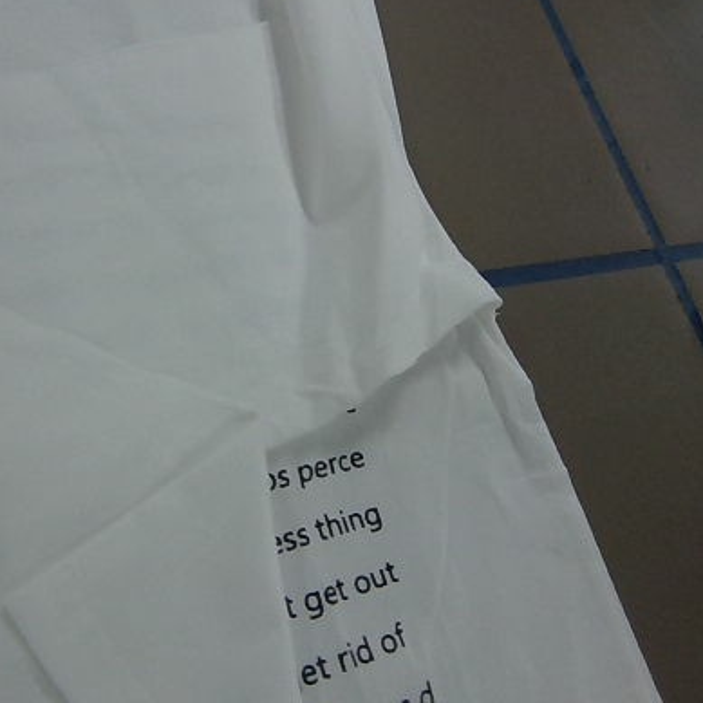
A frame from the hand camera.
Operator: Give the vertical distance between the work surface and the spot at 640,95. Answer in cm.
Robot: About 0.0 centimeters
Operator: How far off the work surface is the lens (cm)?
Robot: About 30.1 centimeters
